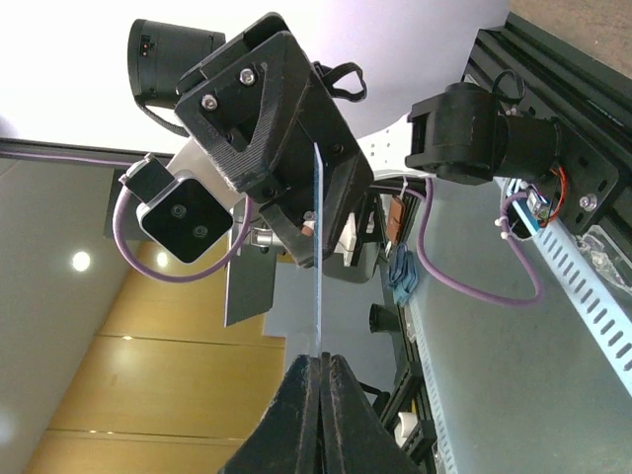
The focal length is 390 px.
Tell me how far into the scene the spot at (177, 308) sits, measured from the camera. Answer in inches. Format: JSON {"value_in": 145.1}
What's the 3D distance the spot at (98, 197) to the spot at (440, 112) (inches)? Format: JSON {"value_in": 136.6}
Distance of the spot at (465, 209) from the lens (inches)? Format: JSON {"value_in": 23.4}
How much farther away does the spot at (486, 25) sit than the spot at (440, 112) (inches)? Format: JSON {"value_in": 9.2}
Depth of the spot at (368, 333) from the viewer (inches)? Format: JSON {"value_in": 138.5}
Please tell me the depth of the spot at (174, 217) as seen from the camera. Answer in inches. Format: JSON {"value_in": 8.5}
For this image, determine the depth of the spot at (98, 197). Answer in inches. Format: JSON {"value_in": 127.1}
